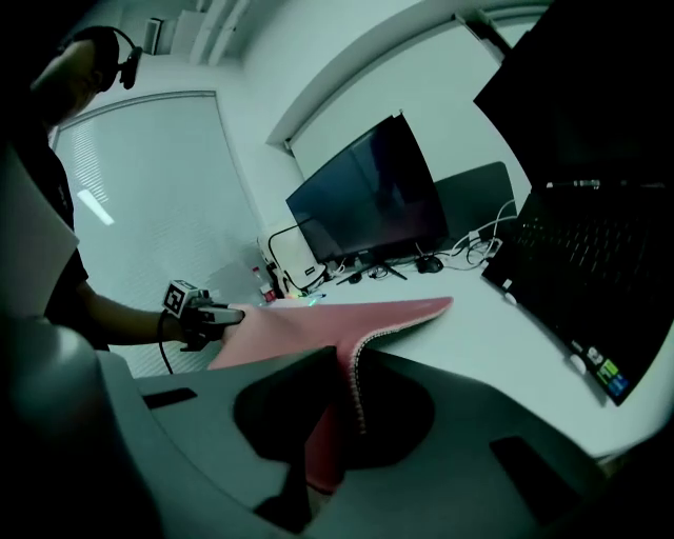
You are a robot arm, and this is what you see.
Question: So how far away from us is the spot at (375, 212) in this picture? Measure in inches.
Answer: 19.8 in

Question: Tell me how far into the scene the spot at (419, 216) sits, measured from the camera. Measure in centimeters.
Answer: 42.5 cm

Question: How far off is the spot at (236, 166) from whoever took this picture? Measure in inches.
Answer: 30.3 in

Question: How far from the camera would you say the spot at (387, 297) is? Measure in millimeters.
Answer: 441 mm

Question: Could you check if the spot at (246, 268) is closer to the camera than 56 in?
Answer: Yes

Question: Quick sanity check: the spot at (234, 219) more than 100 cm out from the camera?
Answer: No

